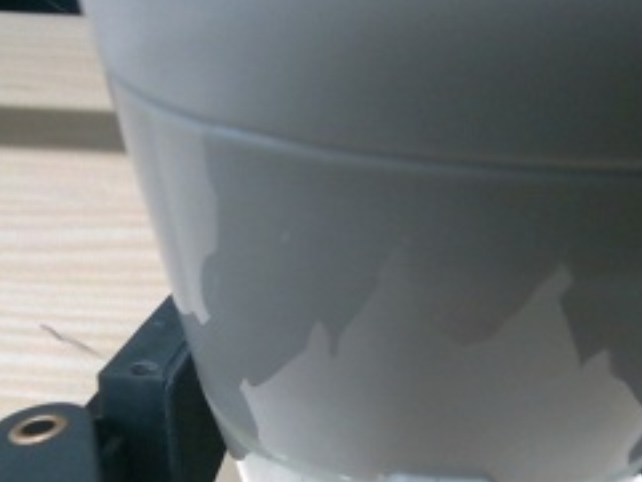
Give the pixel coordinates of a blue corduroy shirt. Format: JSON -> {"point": null}
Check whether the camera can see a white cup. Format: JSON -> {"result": true}
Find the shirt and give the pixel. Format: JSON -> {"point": null}
